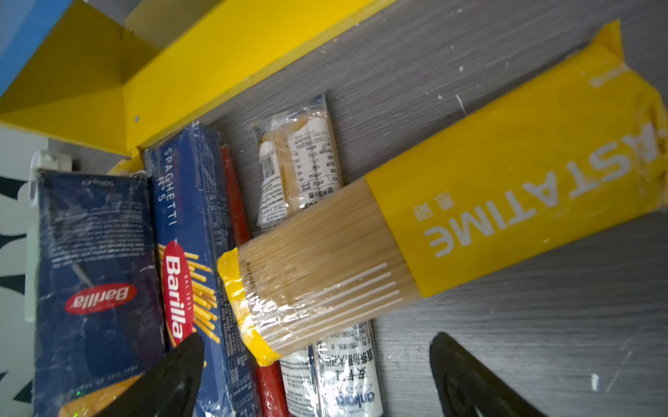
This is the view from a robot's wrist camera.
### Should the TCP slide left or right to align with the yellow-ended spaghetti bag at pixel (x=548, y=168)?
Right.

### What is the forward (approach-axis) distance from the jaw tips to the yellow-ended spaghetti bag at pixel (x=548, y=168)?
Approximately 5.3 centimeters.

